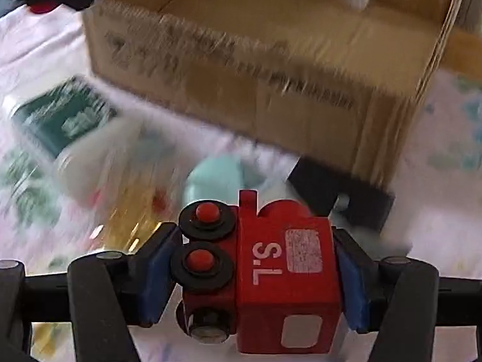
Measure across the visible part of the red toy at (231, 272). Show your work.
Real size: about 4.0 cm
Endpoints: (172, 272), (337, 272)
Size in the image = 337 - 172 = 165 px
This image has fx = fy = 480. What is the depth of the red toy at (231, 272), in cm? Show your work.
Depth = focal length * real size / size in the image = 480 * 4.0 / 165 = 11.6 cm
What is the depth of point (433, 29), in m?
0.443
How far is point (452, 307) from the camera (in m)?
0.084
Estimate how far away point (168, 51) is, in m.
0.318
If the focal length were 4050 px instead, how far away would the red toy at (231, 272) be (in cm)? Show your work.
Depth = focal length * real size / size in the image = 4050 * 4.0 / 165 = 98.2 cm
